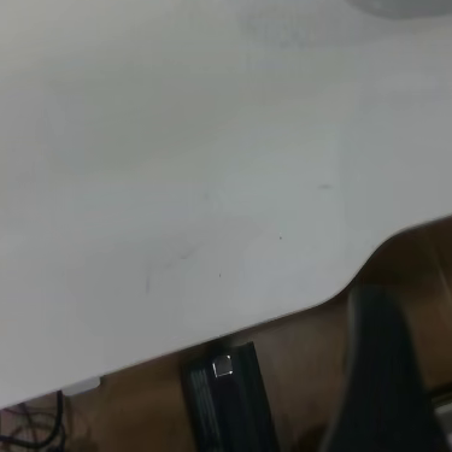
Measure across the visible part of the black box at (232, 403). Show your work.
True span ≈ 12.2 cm
Edge pixels: (189, 414), (266, 395)
Span in the image = √((266 - 189)² + (414 - 395)²) = 79 px
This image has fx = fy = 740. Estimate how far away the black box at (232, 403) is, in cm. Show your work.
Distance from the camera = focal length · true span / span in the image = 740 · 12.2 / 79 = 114.3 cm
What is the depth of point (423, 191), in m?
0.42
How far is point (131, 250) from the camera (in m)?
0.40
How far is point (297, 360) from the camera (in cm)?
119.9
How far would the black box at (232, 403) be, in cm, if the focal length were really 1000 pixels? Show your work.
Distance from the camera = focal length · true span / span in the image = 1000 · 12.2 / 79 = 154.4 cm
